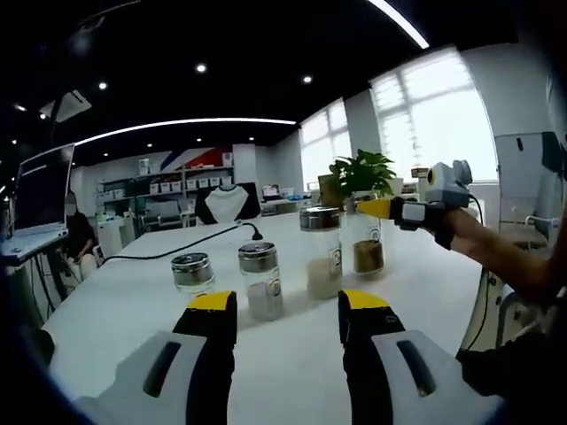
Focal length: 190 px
- camera depth of the spot at pixel (337, 161): 102 cm.
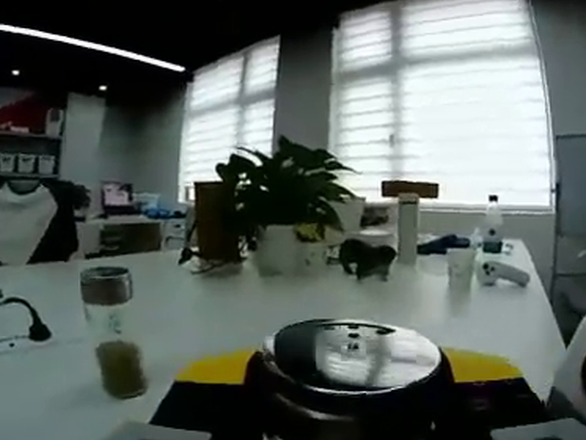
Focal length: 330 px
- camera depth of the spot at pixel (384, 106): 238 cm.
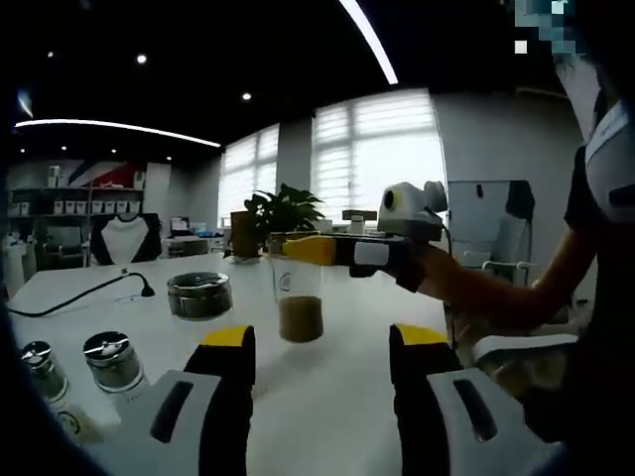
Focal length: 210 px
- camera depth of the white table at (337, 397): 16 cm.
